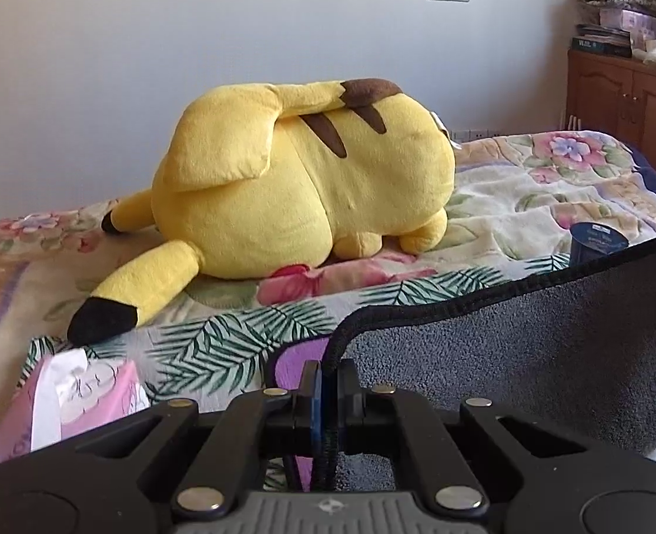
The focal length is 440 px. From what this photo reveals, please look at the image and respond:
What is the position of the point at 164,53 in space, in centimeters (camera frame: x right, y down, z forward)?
(-51.6, -67.3, 119.6)

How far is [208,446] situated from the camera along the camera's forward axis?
0.243ft

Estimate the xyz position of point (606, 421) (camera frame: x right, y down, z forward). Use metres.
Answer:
(0.149, 0.083, 0.189)

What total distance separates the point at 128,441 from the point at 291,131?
1.467 ft

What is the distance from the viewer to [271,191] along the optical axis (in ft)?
1.490

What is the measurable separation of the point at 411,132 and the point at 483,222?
0.176 meters

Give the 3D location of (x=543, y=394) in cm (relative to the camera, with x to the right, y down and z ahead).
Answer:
(10.2, 6.0, 18.3)

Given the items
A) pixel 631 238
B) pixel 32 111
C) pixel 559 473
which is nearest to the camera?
pixel 559 473

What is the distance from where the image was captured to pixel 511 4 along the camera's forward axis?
129.8cm

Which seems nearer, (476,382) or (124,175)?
(476,382)

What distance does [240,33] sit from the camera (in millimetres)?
1217

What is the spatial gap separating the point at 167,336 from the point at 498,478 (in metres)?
0.359

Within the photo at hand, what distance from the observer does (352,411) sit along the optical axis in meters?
0.102

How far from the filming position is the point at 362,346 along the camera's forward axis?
6.32 inches

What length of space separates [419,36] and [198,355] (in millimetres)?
1360

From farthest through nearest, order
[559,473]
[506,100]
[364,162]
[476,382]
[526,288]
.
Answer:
[506,100], [364,162], [526,288], [476,382], [559,473]

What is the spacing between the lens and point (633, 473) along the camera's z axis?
5.7 centimetres

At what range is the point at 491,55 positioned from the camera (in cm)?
139.0

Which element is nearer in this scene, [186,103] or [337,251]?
[337,251]

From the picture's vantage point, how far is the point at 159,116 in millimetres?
1294

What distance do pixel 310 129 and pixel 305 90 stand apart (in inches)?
1.79

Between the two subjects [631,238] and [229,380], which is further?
[631,238]

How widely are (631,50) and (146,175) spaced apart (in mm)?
1769
